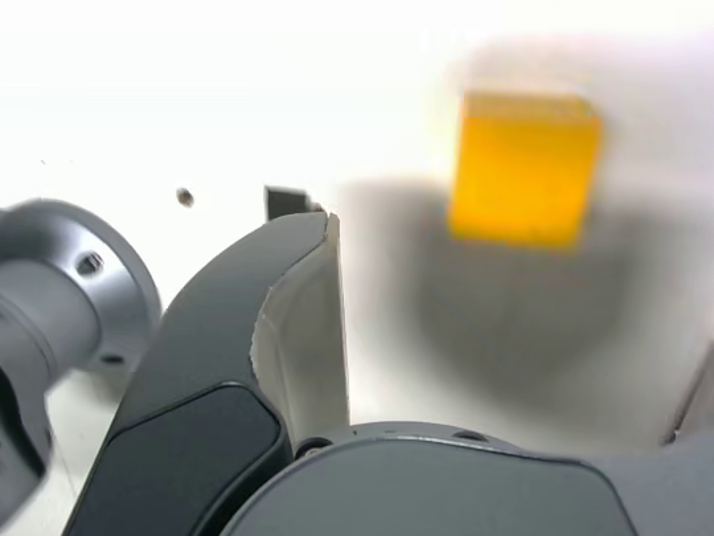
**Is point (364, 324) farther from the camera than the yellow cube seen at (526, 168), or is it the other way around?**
Point (364, 324)

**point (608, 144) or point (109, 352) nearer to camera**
Point (608, 144)

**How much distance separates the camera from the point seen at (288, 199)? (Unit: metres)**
About 0.225 m

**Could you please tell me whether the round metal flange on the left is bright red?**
No, it's grey.

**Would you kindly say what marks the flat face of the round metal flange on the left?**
Small dark screw holes.

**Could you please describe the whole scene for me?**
A grey gripper finger and part of the gripper's body fill the lower part of the view, above a bright white surface. A blurry yellow block sits at the upper right with a soft shadow around it. On the left is a round grey metal part, and there is a small dark object behind the fingertip.

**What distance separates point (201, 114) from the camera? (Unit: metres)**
About 0.215 m

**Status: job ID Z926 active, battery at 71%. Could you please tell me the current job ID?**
The current job ID is Z926.

